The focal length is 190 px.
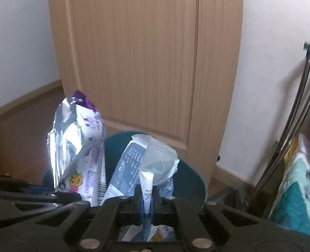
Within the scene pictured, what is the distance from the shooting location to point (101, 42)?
2.106 ft

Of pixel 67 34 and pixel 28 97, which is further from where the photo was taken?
pixel 28 97

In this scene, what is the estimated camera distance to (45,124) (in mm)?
1258

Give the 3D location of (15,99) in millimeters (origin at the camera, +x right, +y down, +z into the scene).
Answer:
(-1422, -316, 1568)

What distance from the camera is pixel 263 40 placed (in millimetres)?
462

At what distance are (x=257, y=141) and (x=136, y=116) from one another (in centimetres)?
47.5

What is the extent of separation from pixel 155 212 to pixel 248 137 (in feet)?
2.153

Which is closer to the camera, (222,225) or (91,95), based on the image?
(222,225)

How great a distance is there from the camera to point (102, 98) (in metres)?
0.790

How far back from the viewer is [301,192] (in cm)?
31.3

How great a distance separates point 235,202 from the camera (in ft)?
2.061

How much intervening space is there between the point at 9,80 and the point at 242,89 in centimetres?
195.2

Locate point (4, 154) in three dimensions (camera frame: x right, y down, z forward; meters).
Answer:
(-1.022, 0.167, 0.982)

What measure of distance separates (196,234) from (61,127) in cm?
15.6

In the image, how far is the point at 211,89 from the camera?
0.546m

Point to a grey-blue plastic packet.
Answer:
[135,165]

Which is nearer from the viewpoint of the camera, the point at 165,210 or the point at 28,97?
the point at 165,210

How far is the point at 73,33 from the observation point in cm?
67.4
